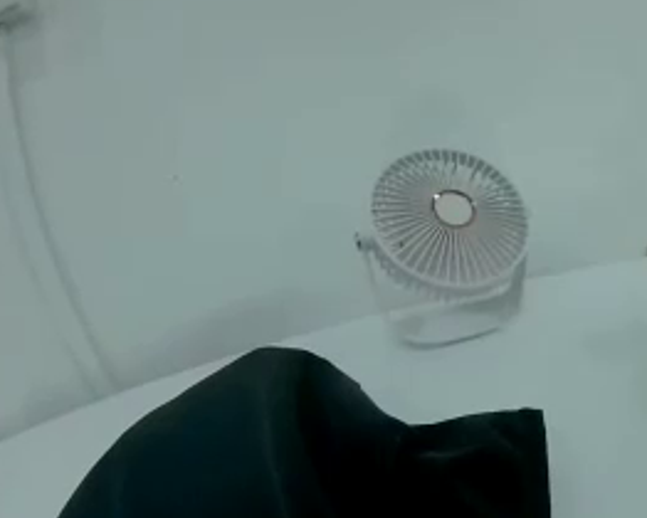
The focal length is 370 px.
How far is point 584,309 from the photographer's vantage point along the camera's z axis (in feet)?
1.118

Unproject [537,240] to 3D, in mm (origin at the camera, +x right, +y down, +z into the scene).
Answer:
(365, -53, 606)

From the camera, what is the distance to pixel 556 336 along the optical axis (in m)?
0.301

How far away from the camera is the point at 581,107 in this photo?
1.895 feet

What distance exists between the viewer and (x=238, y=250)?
1.699 feet

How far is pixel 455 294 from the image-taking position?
0.990 ft

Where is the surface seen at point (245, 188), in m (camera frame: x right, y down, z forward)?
(-0.096, -0.087, 0.509)

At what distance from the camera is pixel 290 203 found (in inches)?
20.56

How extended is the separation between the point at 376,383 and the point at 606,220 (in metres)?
0.632

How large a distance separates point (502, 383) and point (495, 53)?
1.691ft

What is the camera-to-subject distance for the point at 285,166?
1.686ft

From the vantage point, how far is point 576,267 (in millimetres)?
629

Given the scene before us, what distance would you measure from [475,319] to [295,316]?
264 mm

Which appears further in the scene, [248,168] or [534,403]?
[248,168]

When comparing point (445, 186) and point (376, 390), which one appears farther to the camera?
point (445, 186)

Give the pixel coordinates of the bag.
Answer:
(280, 492)

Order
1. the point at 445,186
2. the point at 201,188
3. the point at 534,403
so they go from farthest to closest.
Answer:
1. the point at 201,188
2. the point at 445,186
3. the point at 534,403

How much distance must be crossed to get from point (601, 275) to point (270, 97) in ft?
1.612
